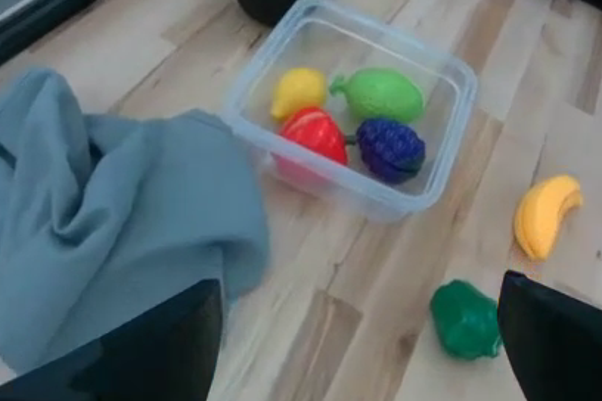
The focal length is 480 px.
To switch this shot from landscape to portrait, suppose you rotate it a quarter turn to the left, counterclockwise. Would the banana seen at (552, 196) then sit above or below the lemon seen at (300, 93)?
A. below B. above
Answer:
B.
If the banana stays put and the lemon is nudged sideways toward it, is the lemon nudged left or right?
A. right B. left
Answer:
A.
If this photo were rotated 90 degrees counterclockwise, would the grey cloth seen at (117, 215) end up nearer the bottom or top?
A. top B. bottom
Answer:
B.
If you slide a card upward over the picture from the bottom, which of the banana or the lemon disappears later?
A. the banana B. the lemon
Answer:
B.
